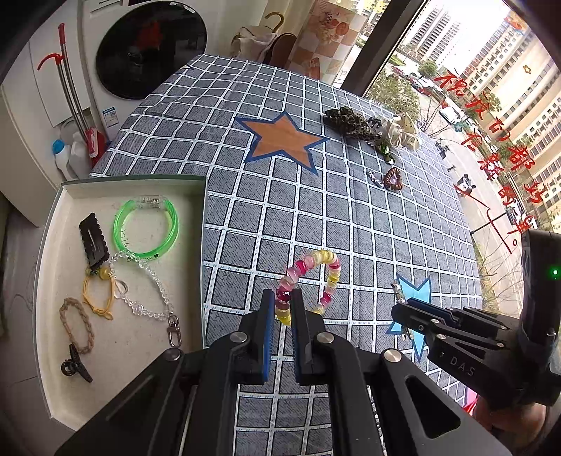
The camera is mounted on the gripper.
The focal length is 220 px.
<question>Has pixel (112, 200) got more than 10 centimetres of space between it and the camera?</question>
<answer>yes</answer>
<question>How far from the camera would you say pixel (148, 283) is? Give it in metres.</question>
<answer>0.19 metres</answer>
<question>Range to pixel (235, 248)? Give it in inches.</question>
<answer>9 inches</answer>
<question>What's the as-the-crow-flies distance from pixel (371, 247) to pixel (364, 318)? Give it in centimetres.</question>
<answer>10 centimetres</answer>
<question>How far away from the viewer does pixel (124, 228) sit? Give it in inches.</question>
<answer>8 inches</answer>
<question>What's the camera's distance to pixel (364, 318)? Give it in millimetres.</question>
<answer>239 millimetres</answer>
